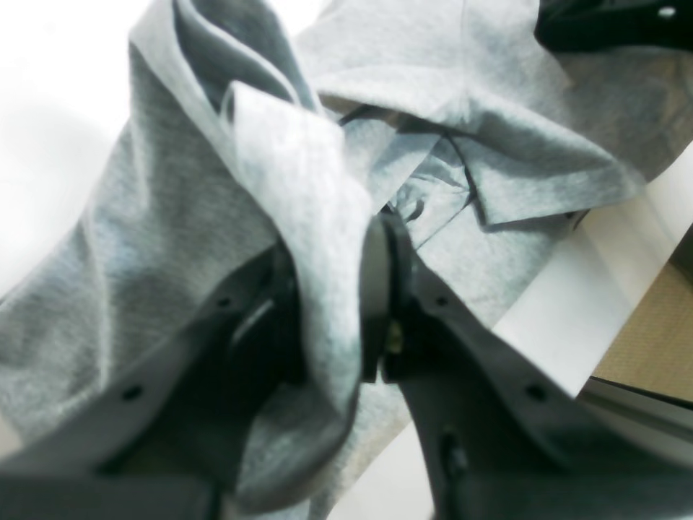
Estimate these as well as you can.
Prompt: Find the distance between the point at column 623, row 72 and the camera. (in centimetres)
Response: 21.9

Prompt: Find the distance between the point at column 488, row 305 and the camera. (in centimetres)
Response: 23.0

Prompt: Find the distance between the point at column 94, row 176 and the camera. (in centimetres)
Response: 19.4

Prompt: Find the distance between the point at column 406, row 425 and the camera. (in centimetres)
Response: 21.8

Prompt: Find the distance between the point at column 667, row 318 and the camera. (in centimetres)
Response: 112.7

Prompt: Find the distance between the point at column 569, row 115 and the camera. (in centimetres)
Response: 23.2

